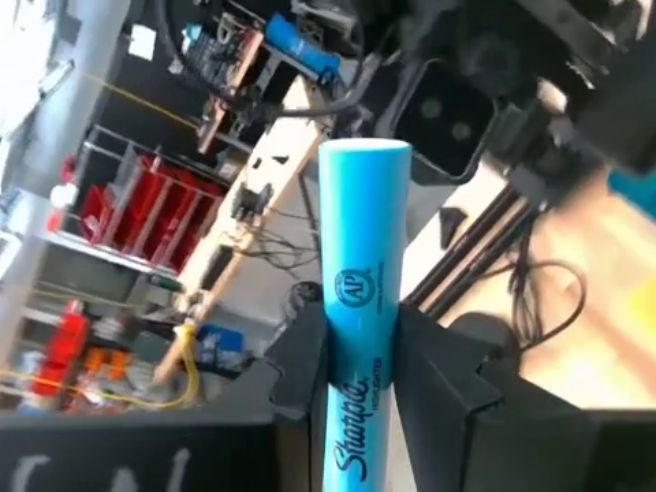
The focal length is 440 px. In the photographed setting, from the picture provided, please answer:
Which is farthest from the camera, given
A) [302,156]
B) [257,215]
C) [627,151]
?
[257,215]

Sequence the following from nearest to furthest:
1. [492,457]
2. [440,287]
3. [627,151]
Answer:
[492,457] < [627,151] < [440,287]

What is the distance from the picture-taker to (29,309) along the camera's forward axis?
178.20 inches

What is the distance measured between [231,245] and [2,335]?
358.1 cm

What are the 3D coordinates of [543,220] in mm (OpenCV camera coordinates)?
(310, -36, 640)

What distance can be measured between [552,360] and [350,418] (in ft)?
1.78

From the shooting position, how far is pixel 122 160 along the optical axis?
183.15 inches

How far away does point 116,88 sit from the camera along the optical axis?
4390mm

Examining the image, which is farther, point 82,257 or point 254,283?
point 82,257

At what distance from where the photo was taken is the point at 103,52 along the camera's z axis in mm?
4441

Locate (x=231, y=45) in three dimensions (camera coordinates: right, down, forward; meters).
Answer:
(-0.884, -1.830, 4.033)

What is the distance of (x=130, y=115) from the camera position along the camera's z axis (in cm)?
448.5

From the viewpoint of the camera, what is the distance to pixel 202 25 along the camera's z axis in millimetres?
4133

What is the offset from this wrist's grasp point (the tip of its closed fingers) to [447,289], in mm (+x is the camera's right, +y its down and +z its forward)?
(188, 51, 621)

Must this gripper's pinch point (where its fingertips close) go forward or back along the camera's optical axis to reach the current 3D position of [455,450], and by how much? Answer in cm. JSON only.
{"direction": "back", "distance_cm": 4.5}

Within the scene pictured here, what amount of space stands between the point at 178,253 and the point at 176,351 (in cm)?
274.9

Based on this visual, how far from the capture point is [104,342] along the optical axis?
2.67 m

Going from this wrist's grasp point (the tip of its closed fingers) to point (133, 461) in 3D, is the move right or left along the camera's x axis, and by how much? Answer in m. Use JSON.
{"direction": "left", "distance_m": 0.025}

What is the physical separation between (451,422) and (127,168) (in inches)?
200.33

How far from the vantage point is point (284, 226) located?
108.52 inches

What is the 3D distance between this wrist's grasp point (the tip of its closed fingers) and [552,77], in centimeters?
15.2

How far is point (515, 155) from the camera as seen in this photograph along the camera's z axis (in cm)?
57.9

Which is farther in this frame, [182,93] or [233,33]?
[182,93]

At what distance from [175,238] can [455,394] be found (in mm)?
5150

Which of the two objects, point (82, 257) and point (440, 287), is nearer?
point (440, 287)

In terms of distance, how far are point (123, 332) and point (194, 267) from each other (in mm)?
564

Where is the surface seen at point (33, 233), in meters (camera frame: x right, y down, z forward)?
(-3.121, -0.137, 4.603)
